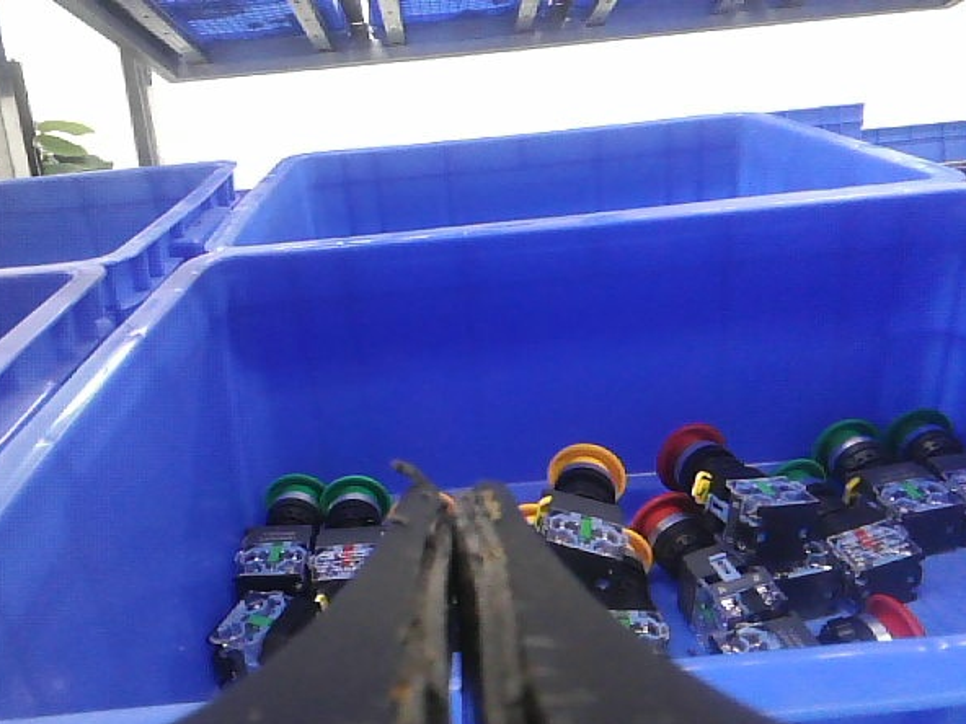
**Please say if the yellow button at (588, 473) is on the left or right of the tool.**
right

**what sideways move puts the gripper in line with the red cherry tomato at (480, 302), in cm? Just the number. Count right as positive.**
No red cherry tomato visible

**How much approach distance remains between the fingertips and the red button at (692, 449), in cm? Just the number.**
26.3

